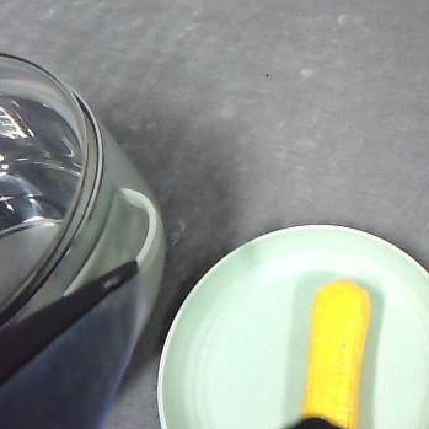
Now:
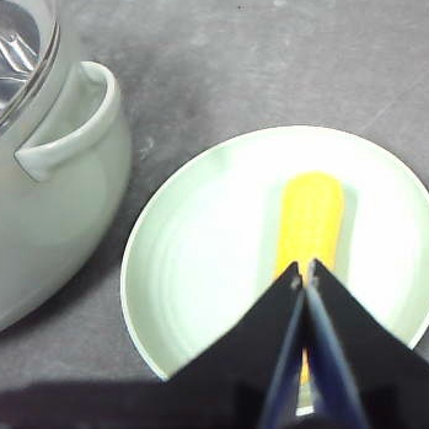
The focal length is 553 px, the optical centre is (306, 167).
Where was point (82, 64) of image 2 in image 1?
[123, 191]
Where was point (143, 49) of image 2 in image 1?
[173, 119]
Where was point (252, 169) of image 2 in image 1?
[281, 265]
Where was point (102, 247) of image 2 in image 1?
[139, 344]
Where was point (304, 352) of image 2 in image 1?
on the gripper
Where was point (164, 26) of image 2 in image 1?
[193, 94]
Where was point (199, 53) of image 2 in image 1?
[228, 127]
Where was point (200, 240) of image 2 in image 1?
[232, 339]
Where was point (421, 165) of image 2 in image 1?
out of view
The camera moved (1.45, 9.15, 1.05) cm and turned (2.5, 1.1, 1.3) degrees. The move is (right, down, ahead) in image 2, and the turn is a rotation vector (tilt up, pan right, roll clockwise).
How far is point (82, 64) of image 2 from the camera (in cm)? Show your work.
In image 1: (123, 191)
Lens distortion: small
Corrected for the turn = (123, 191) rotated by (-2.5, -1.1, -1.3) degrees = (111, 220)
Parallax in y = 220 - 64 = 156 px
Pixels from centre = 220 - 167 = 53 px
Depth = (focal length * move down - pixels from centre * move ahead) / parallax = (553 * 9.15 - 53 * 1.05) / 156 = (5059.95 - 55.65) / 156 = 5004.3 / 156 = 32.1 cm
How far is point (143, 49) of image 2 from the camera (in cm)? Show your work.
In image 1: (173, 119)
Lens distortion: small
Corrected for the turn = (173, 119) rotated by (-2.5, -1.1, -1.3) degrees = (161, 146)
Parallax in y = 146 - 49 = 97 px
Pixels from centre = 146 - 167 = -21 px
Depth = (focal length * move down - pixels from centre * move ahead) / parallax = (553 * 9.15 - (-21) * 1.05) / 97 = (5059.95 - (-22.05)) / 97 = 5082 / 97 = 52.4 cm
